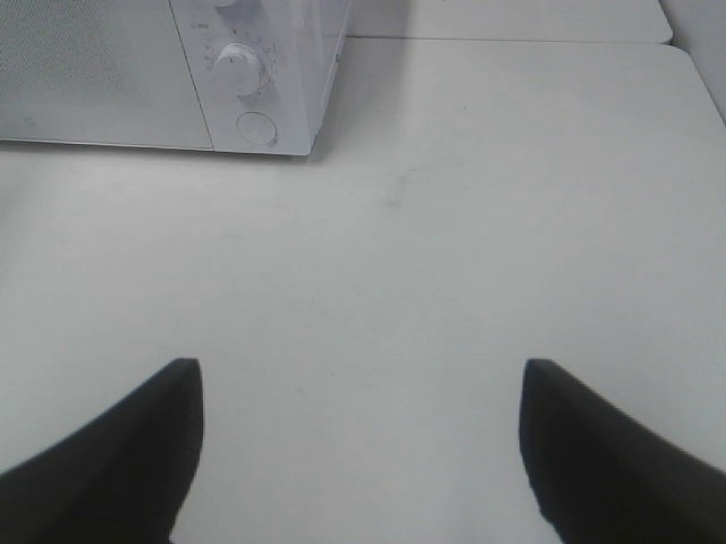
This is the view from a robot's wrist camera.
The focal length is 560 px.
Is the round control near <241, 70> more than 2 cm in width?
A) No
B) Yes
B
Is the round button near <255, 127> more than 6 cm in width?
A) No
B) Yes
A
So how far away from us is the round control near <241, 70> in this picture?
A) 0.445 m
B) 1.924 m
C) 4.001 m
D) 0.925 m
A
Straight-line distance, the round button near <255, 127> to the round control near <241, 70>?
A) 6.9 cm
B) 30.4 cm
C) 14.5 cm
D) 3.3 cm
A
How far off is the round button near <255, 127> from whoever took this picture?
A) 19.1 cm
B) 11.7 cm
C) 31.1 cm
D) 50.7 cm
D
